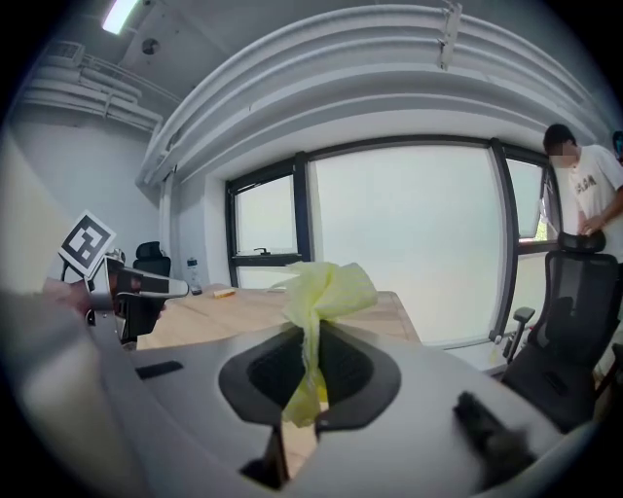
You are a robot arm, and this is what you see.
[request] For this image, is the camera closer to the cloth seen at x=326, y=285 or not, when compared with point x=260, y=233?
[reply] Yes.
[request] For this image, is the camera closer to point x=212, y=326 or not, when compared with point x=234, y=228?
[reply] Yes.
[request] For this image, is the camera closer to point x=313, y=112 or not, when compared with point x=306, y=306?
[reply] No.
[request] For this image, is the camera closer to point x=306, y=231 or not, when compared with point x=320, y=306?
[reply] No.
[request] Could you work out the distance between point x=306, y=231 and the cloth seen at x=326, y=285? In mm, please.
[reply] 1032 millimeters.
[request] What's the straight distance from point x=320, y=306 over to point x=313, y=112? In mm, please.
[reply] 1194 millimeters.
